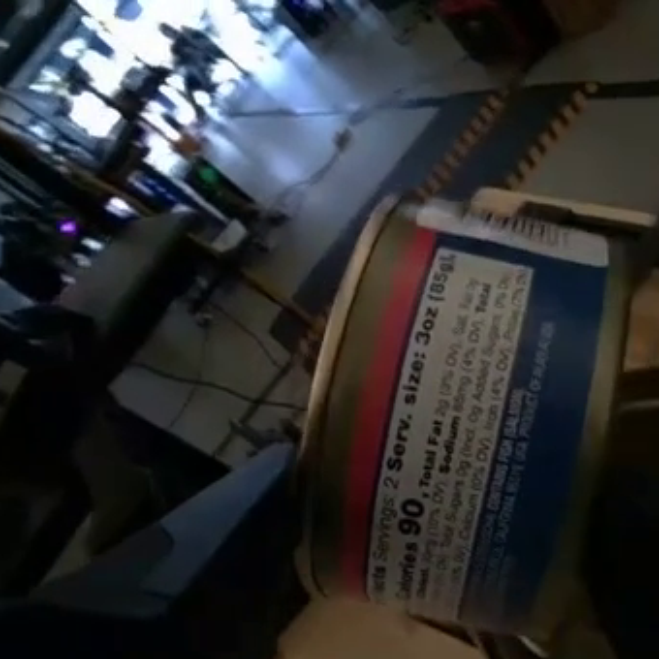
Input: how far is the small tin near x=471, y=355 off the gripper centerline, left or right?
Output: Right 0.3 centimeters
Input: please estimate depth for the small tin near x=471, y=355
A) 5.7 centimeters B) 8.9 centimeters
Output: B
